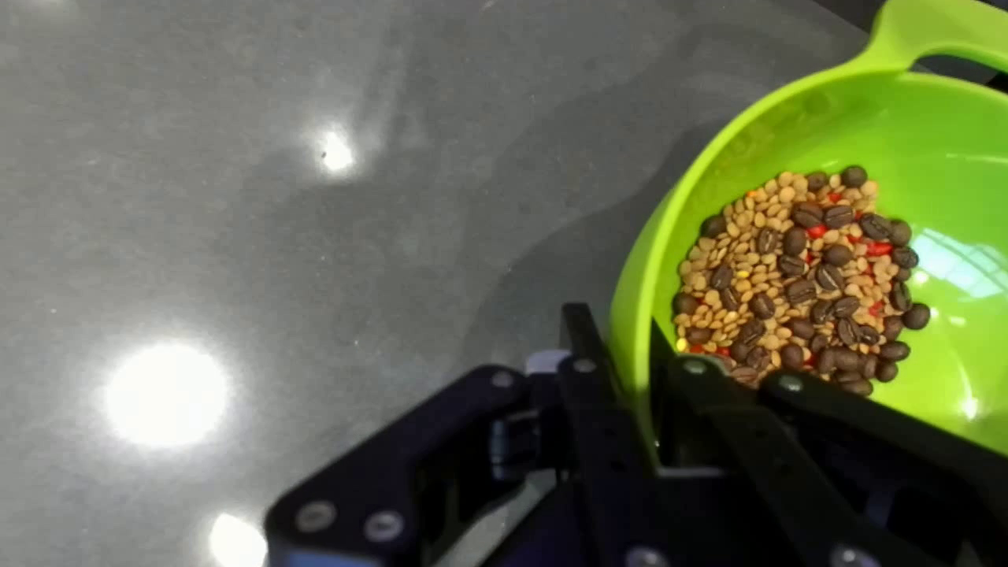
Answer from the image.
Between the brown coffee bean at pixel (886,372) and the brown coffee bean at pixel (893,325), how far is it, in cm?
2 cm
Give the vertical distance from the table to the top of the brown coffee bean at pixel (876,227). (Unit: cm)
4 cm
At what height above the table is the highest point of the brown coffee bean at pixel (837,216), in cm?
4 cm
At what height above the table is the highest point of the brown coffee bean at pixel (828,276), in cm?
3 cm
